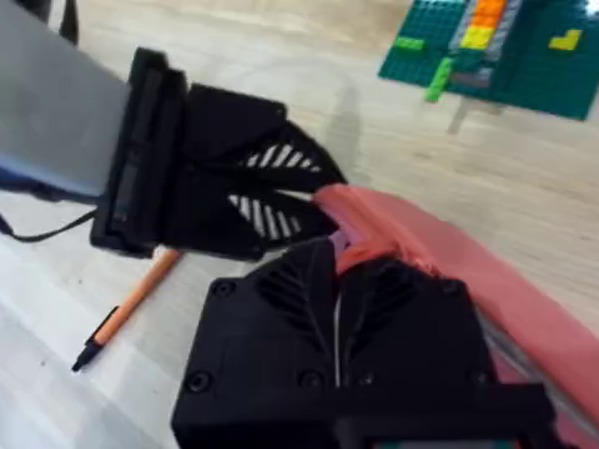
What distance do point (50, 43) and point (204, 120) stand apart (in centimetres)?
7.6

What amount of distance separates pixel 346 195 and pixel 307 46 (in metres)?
0.24

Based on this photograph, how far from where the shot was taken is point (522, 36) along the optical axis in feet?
1.06

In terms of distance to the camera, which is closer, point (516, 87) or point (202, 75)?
point (516, 87)

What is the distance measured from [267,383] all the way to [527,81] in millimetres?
298

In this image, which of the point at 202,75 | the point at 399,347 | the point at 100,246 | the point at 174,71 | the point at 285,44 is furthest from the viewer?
the point at 202,75

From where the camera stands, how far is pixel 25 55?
0.569 feet

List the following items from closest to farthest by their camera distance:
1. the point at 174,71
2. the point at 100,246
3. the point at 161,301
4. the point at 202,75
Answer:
the point at 100,246 < the point at 174,71 < the point at 161,301 < the point at 202,75

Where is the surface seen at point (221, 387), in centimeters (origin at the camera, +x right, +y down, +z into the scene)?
(-1.8, 3.9, 11.1)

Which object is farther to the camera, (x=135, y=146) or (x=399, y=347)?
(x=135, y=146)

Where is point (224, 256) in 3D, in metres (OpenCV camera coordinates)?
(-0.038, 0.016, 0.239)

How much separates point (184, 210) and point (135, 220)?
2.4 cm

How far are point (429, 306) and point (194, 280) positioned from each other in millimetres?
288

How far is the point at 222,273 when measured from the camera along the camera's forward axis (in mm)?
379

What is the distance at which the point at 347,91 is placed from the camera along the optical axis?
0.38 m

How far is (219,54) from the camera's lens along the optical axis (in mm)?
469

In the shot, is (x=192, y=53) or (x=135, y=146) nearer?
(x=135, y=146)

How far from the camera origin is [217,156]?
0.771 ft

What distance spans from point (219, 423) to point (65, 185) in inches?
5.64

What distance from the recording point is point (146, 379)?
37.9 cm

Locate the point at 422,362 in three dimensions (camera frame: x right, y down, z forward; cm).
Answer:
(3.1, 3.5, 11.5)

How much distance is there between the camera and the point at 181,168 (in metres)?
0.23

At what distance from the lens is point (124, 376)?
0.39 m
